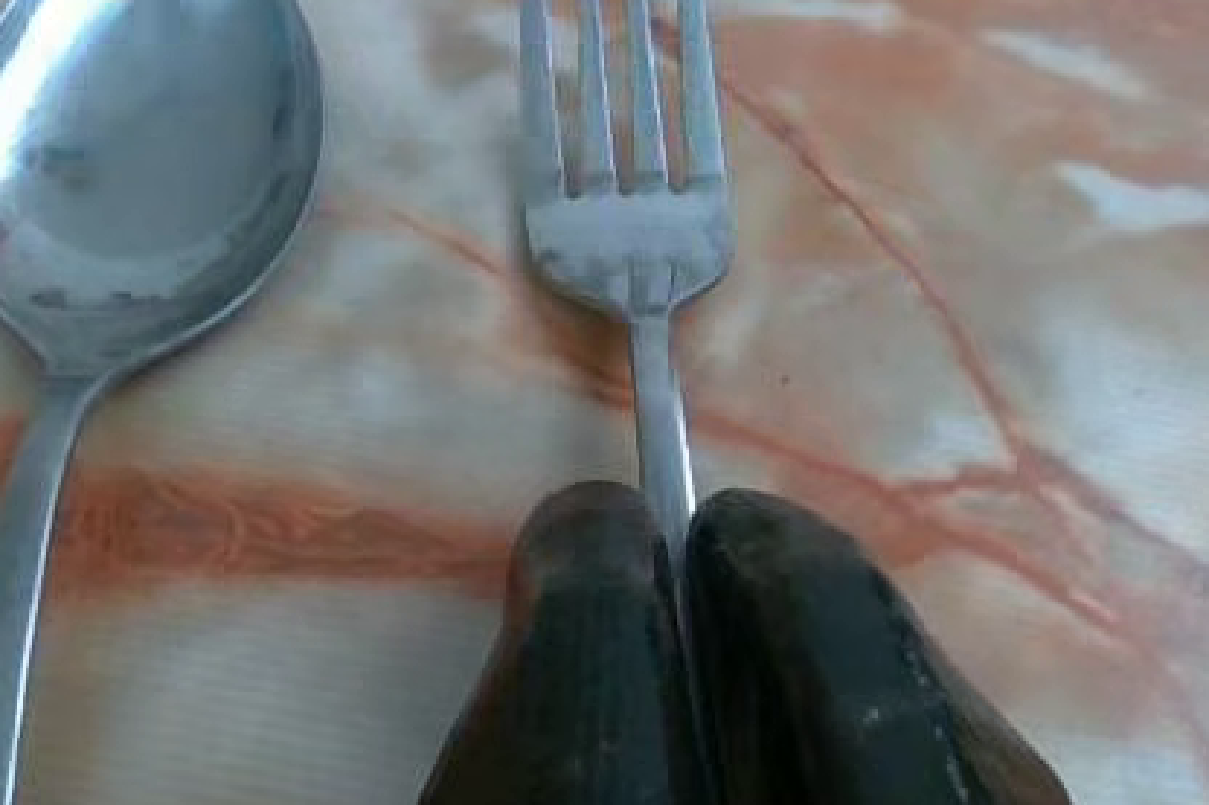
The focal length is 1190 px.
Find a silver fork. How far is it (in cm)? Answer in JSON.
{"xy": [632, 245], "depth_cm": 13.8}
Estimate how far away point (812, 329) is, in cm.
13.3
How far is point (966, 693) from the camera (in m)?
0.08
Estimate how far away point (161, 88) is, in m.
0.14
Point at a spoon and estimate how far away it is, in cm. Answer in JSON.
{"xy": [135, 140], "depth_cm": 13.4}
